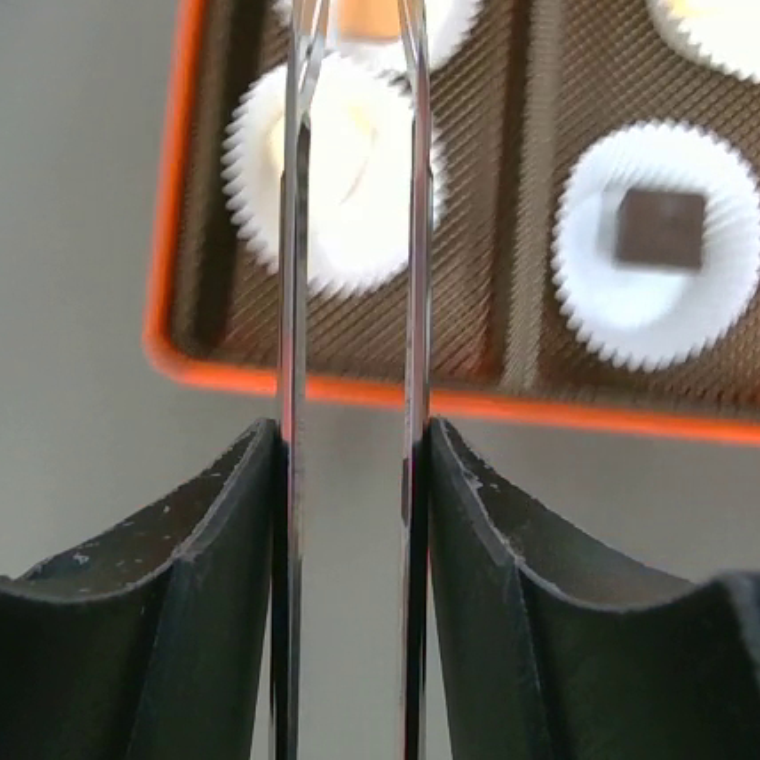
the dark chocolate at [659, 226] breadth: 1 inch
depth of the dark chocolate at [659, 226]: 9 inches
